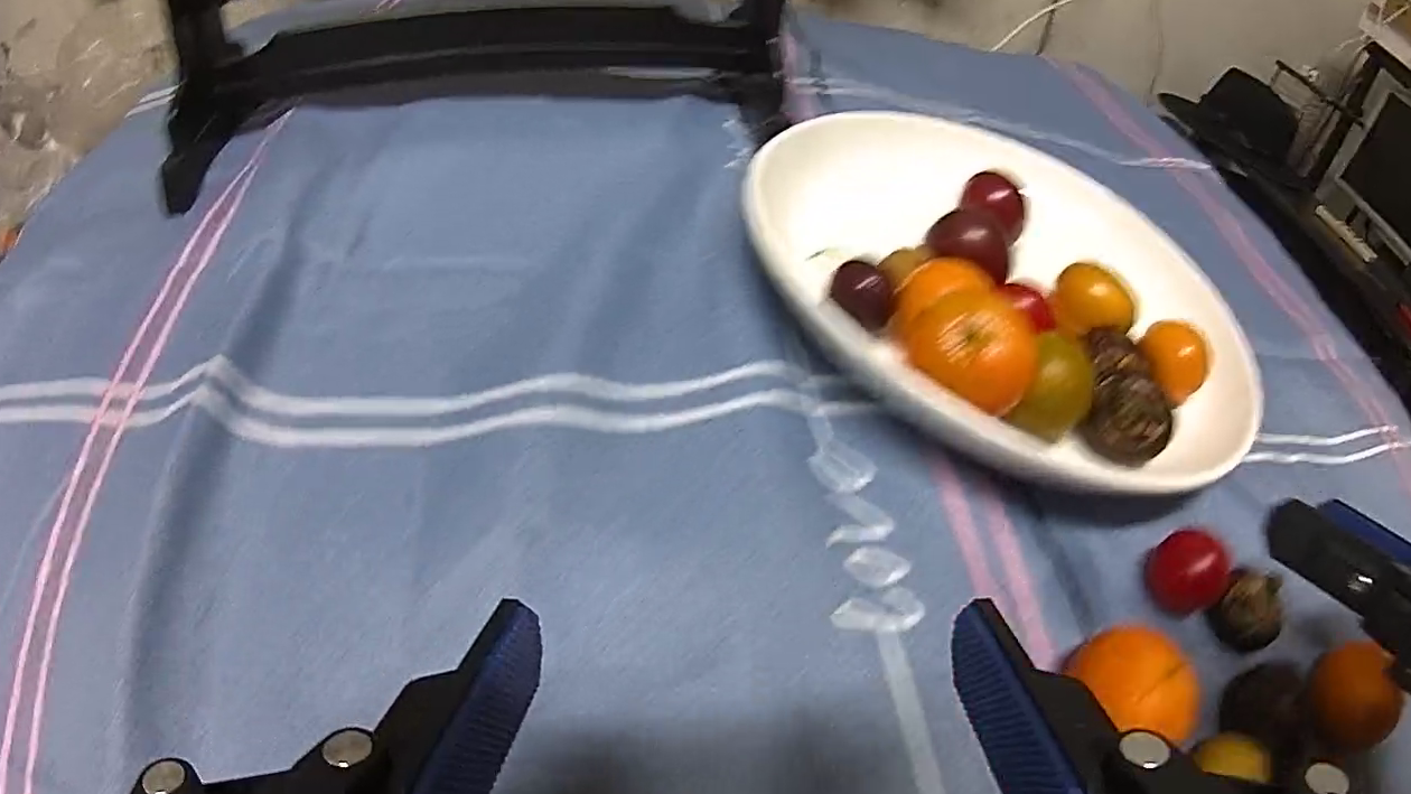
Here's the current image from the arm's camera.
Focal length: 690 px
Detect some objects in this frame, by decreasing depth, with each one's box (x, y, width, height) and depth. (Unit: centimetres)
- white oval bowl: [742, 112, 520, 383], 31.3 cm
- orange fruit: [1052, 262, 86, 75], 26.6 cm
- orange fruit: [1138, 320, 74, 84], 25.7 cm
- red cherry tomato: [1000, 281, 55, 53], 25.4 cm
- orange fruit: [890, 258, 106, 82], 23.4 cm
- green fruit: [1008, 333, 86, 108], 21.8 cm
- orange fruit: [904, 290, 134, 125], 20.0 cm
- red cherry tomato: [1144, 529, 88, 87], 19.6 cm
- orange fruit: [1066, 625, 137, 119], 15.6 cm
- yellow fruit: [1192, 732, 80, 52], 15.2 cm

